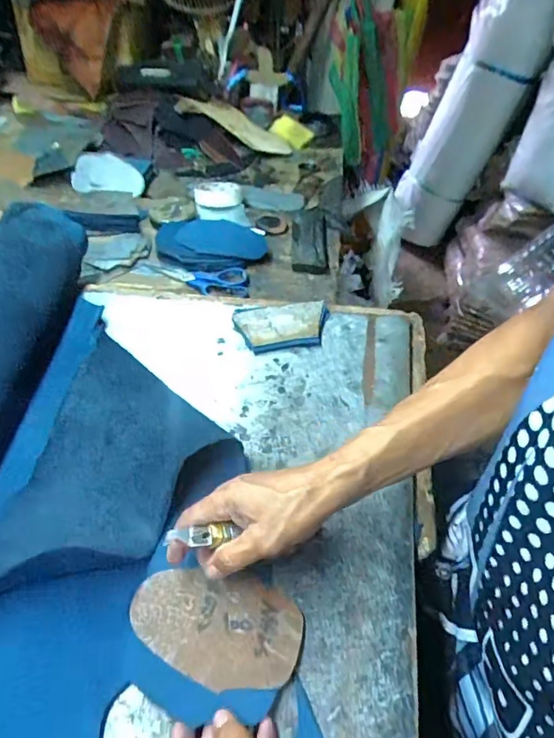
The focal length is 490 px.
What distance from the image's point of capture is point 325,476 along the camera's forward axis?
1.243 feet

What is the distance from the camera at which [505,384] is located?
0.377 m

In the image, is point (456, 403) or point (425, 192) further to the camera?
point (425, 192)

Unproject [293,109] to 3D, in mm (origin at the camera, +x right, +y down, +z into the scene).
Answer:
(39, -612, 1162)

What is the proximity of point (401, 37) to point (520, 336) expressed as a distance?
1098 millimetres

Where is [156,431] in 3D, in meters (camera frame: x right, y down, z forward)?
(-0.116, 0.060, 0.474)

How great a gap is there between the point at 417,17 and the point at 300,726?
1409 millimetres

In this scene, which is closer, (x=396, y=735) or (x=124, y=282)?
(x=396, y=735)

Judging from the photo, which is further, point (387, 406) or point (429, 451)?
point (387, 406)

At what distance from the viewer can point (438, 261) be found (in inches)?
82.45

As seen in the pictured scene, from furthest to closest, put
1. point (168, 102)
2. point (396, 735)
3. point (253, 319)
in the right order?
1. point (168, 102)
2. point (253, 319)
3. point (396, 735)

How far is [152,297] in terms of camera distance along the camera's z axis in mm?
676

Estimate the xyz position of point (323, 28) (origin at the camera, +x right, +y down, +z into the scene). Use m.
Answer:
(0.117, -0.863, 1.245)

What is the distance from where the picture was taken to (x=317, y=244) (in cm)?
78.3

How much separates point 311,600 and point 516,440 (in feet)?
0.744

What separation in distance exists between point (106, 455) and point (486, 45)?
81.05 inches

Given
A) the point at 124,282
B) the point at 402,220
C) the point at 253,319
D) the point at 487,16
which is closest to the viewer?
the point at 253,319

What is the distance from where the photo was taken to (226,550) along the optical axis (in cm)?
38.0

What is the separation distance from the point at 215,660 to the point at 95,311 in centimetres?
43.2

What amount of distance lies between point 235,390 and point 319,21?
110.9 centimetres

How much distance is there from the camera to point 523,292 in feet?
5.581

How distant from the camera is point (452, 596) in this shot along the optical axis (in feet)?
1.561

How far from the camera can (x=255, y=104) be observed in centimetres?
108.5
